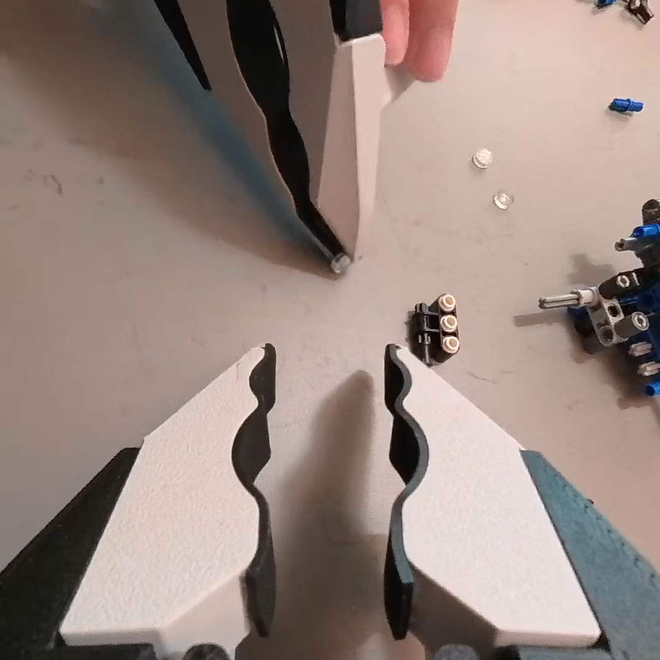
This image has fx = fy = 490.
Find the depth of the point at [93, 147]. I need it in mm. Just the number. 172
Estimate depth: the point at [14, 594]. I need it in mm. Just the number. 62
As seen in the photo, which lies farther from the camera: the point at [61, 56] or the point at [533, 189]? point at [533, 189]
